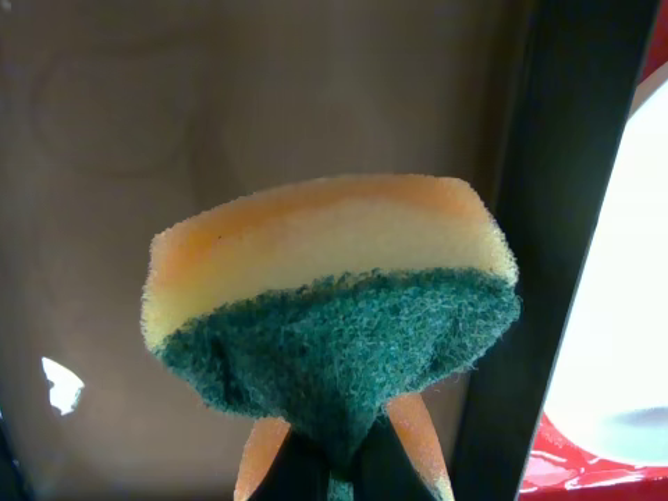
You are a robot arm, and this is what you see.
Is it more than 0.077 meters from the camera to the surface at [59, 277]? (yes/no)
yes
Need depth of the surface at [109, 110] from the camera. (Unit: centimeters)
12.6
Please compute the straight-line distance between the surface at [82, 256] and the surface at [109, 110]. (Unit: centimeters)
4.7
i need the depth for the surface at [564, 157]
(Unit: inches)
4.9
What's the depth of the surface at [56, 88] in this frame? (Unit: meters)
0.122
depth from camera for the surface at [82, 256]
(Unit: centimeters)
14.3
